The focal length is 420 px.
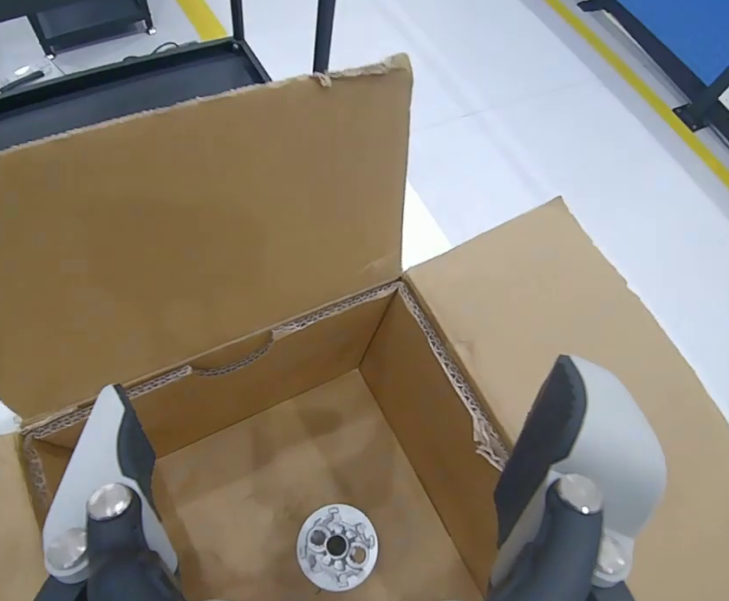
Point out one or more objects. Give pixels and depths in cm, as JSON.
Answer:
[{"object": "box", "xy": [407, 423], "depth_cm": 33.5}, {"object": "metal disc", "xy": [335, 550], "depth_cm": 27.7}]

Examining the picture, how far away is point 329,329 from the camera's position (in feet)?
0.914

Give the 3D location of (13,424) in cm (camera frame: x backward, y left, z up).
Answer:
(-32.6, 29.6, -10.5)

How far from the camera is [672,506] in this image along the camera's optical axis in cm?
21.9

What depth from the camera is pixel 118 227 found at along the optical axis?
0.170 metres

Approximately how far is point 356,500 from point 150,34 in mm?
1653

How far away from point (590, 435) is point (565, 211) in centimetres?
24.7

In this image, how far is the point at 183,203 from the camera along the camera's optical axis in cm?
17.9

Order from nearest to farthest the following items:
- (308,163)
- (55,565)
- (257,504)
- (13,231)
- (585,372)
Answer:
(55,565) < (585,372) < (13,231) < (308,163) < (257,504)

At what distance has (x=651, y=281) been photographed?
1.418 m

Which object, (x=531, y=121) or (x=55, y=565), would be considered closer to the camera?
(x=55, y=565)

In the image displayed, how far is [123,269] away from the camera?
7.07 inches

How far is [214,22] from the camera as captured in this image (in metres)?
1.516

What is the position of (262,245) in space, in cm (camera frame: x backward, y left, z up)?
(-20.9, 5.2, 2.5)

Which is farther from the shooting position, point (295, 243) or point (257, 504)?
point (257, 504)

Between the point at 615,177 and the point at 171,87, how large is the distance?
153.1 cm

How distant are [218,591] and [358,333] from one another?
22.3 cm

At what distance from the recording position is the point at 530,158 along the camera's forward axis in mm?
1567
